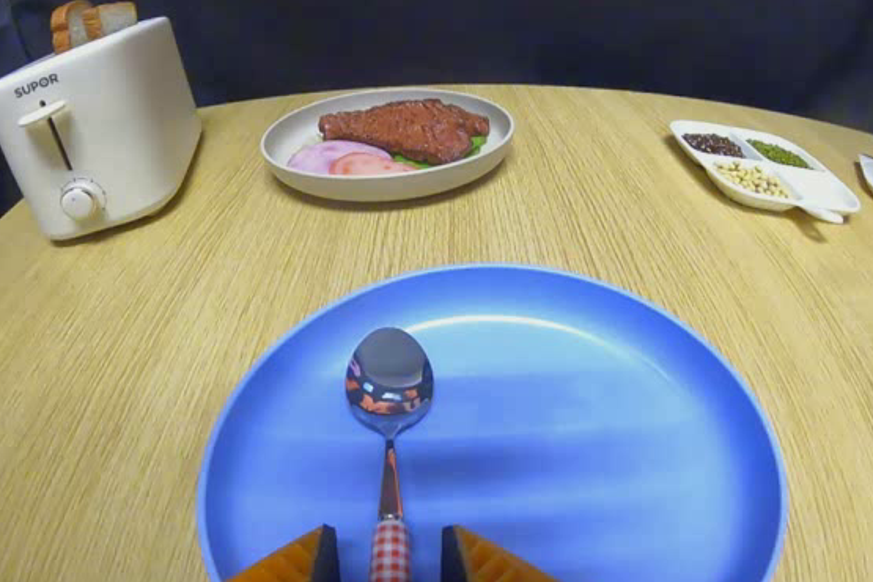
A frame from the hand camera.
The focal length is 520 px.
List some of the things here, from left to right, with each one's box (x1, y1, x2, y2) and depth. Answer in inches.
1. bread slice: [50, 0, 91, 53], 11.3 in
2. white divided plate: [260, 88, 514, 203], 16.8 in
3. cooked meat: [319, 99, 489, 165], 14.9 in

